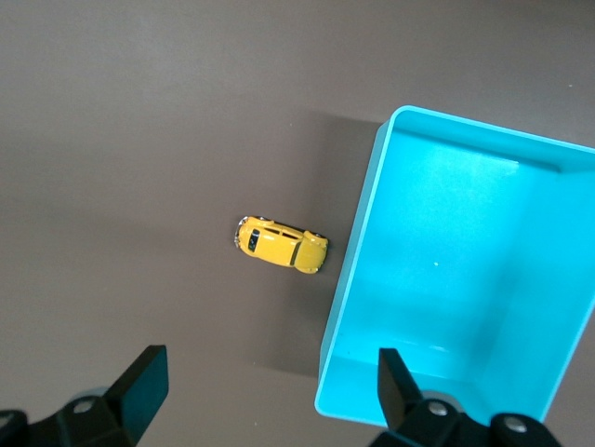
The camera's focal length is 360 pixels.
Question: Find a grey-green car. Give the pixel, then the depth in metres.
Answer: I don't see any grey-green car in this image.

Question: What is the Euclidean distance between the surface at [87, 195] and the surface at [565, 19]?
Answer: Measured in 3D, the distance from the surface at [87, 195] to the surface at [565, 19] is 0.57 metres.

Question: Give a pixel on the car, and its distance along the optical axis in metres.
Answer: [280, 246], 0.41 metres

